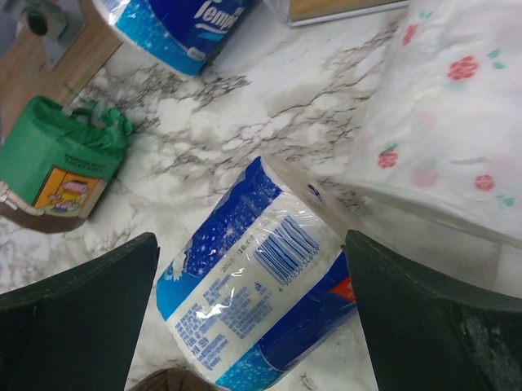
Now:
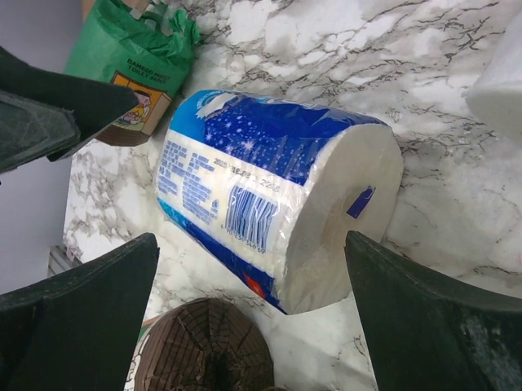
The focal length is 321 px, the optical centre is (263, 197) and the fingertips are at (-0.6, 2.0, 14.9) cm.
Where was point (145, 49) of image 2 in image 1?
[82, 144]
